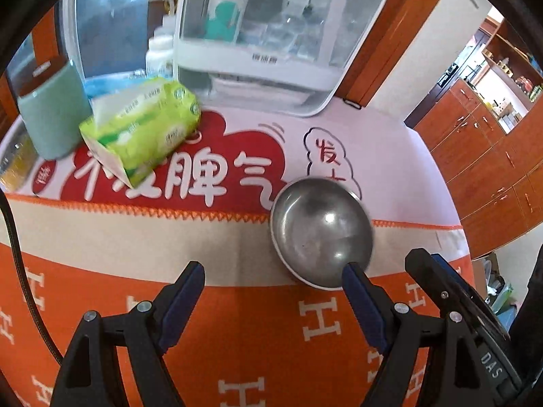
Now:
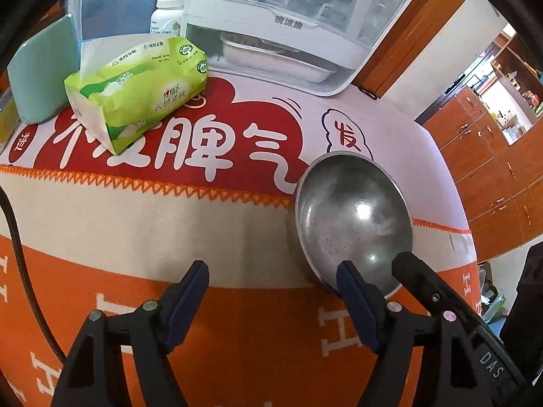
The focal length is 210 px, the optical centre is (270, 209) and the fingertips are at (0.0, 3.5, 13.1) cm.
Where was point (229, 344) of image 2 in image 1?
[227, 331]
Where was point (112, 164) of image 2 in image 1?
[130, 196]
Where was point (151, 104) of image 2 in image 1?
[157, 148]
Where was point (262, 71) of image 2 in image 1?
[248, 100]
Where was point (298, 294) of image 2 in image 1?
[282, 290]
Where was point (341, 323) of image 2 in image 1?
[320, 314]
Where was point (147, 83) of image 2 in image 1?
[151, 131]
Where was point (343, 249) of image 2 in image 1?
[317, 251]
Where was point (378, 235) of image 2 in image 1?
[343, 237]
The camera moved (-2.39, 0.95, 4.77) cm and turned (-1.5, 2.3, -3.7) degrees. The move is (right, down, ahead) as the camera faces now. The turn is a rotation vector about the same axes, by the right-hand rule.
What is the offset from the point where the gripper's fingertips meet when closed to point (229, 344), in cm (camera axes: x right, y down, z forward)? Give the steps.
Match in image 1: (227, 331)
Lens distortion: too large to triangulate
Depth ≈ 12.3 cm
Right of the camera ≈ -2.9 cm
Down from the camera ≈ 9.5 cm
From the fingertips = (right, down, depth) − fingertips = (-2.9, 9.5, 12.3) − (0.0, 3.5, 13.1) = (-2.9, 6.0, -0.8) cm
Would closing now pinch that exact spot? no
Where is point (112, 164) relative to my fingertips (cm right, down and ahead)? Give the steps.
Match in image 1: (130, 196)
Lens distortion: too large to triangulate
Depth ≈ 14.4 cm
Right of the camera ≈ -14.1 cm
Down from the camera ≈ -4.0 cm
From the fingertips = (right, down, depth) − fingertips = (-14.1, -4.0, 14.4) − (0.0, 3.5, 13.1) = (-14.1, -7.5, 1.3) cm
Would closing now pinch that exact spot? no
